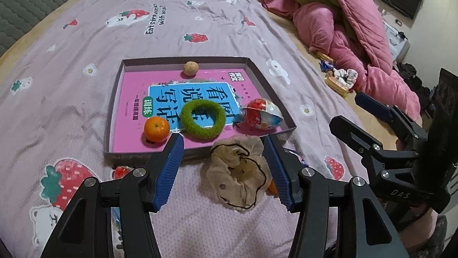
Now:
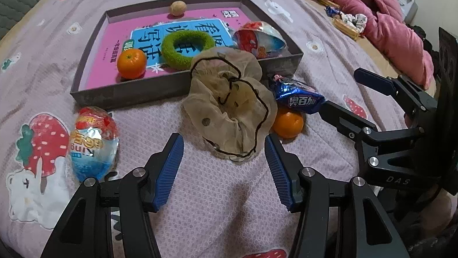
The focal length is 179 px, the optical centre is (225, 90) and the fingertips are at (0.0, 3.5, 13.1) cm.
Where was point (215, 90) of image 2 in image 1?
[229, 162]
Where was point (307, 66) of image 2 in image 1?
[298, 133]
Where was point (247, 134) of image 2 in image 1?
[250, 193]
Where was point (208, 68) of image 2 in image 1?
[226, 149]
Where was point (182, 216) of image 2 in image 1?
[203, 248]
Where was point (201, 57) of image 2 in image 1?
[222, 143]
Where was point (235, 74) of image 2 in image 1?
[244, 152]
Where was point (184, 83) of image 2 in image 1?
[203, 152]
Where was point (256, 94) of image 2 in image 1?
[258, 167]
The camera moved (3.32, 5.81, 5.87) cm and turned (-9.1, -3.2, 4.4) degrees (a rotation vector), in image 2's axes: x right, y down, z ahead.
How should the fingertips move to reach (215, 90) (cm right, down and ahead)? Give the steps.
Same point in image 1: (229, 162)
Lens distortion: too large to triangulate
Depth ≈ 16.7 cm
Right of the camera = (x - centre x) · depth / focal length = (215 - 225) · 16.7 / 179 = -0.9 cm
Down from the camera = (y - centre y) · depth / focal length = (90 - 90) · 16.7 / 179 = 0.0 cm
Offset = (right, down, depth) - fingertips = (-0.9, 0.0, 16.7) - (0.0, 3.5, 13.1) = (-0.9, -3.5, 3.6) cm
Would closing now pinch that exact spot? no
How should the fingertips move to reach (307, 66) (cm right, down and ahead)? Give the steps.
Same point in image 1: (298, 133)
Lens distortion: too large to triangulate
Depth ≈ 26.0 cm
Right of the camera ≈ 13.0 cm
Down from the camera ≈ -3.9 cm
Offset = (right, down, depth) - fingertips = (13.0, -3.9, 26.0) - (0.0, 3.5, 13.1) = (13.0, -7.4, 12.9) cm
Would closing now pinch that exact spot? no
